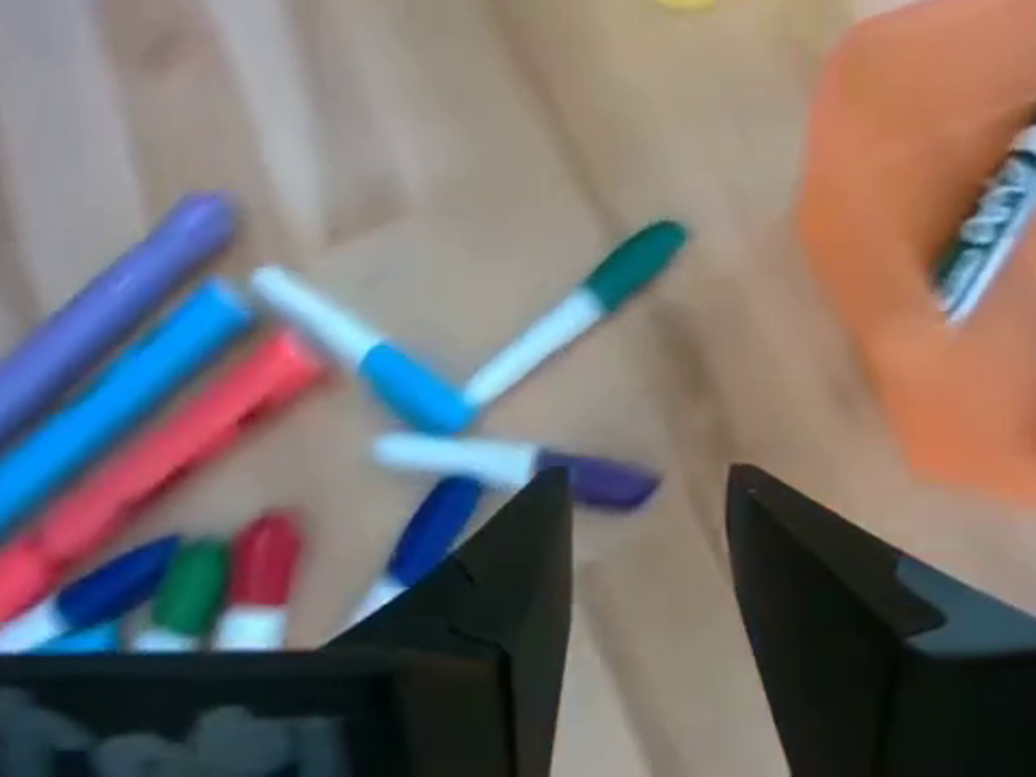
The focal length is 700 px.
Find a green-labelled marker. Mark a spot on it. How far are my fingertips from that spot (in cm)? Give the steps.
Where the fingertips would meet: pixel (663, 504), depth ≈ 10.9 cm
Green-labelled marker: pixel (635, 262), depth ≈ 22.2 cm
Forward = object depth − fingertip depth = 22.2 − 10.9 = 11.3 cm
Right of the fingertips ≈ 0.2 cm
Down from the fingertips ≈ -5.7 cm
Total distance = √(forward² + right² + down²) = √(11.3² + 0.2² + (-5.7)²) = 12.7 cm
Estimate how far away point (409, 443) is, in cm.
21.5
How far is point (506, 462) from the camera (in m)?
0.210
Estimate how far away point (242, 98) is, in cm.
25.2
